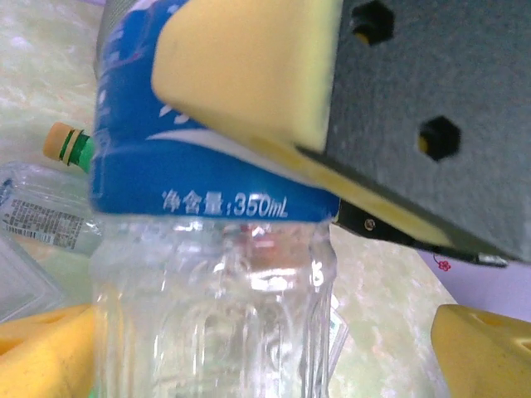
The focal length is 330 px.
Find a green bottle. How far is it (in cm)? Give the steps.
Position in the image: (67, 145)
Opposite edges: (64, 163), (76, 129)
Size in the image = sqrt((76 - 64)^2 + (163 - 129)^2) = 36 px
True size: about 2.8 cm
Distance from the camera = focal length * true size / size in the image = 330 * 2.8 / 36 = 25.7 cm
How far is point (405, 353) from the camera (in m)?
0.390
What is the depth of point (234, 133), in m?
0.049
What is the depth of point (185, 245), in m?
0.065
